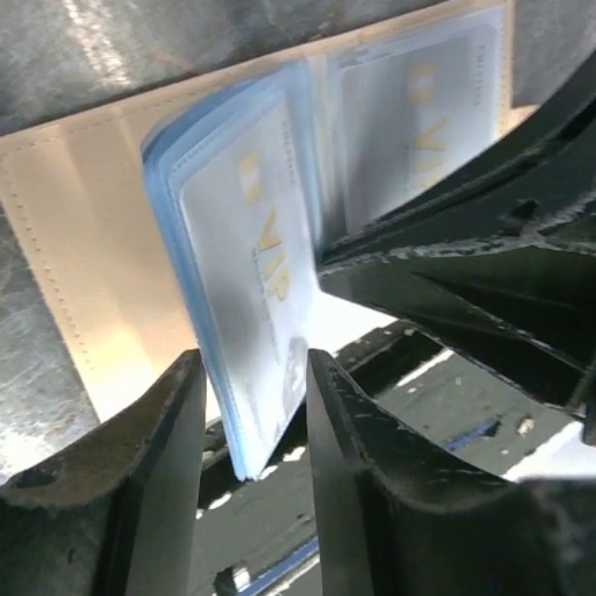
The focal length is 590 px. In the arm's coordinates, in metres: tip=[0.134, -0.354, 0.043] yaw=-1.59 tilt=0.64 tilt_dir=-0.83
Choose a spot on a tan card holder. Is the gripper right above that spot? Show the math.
Tan card holder: pixel (64, 166)
Going straight down, the gripper lands at: (245, 353)
Offset right in the image ≈ -0.033 m
Offset up in the image ≈ 0.047 m
Image right, in the arm's axes = (cos(yaw), sin(yaw)) = (cos(-1.59), sin(-1.59)) = (-0.019, -1.000)
Image up, in the arm's axes = (-sin(yaw), cos(yaw)) = (1.000, -0.019)
Move = offset right × image right + offset up × image up = -0.033 × (-0.019, -1.000) + 0.047 × (1.000, -0.019) = (0.048, 0.032) m
Target = tip + move = (0.134, -0.354) + (0.048, 0.032) = (0.182, -0.322) m
Length of the move = √(0.048² + 0.032²) = 0.058 m
Lined up (within 0.02 m)? 0.058 ≥ 0.02, so no
